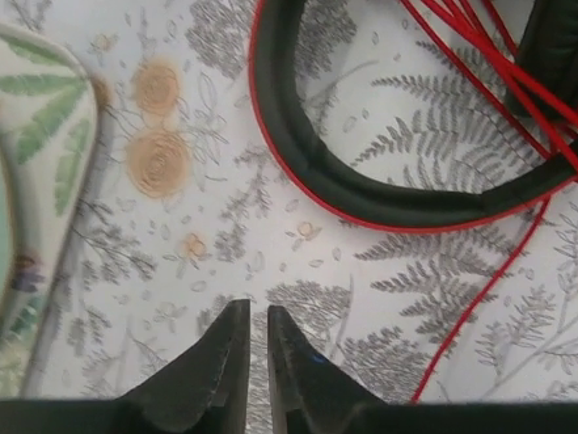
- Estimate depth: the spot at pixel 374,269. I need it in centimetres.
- 27.1 cm
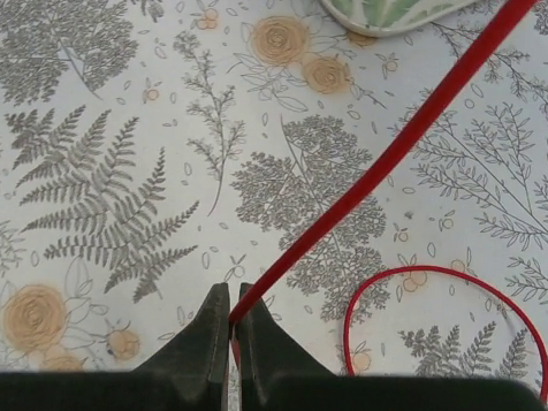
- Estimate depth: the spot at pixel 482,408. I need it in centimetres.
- 3.2 cm
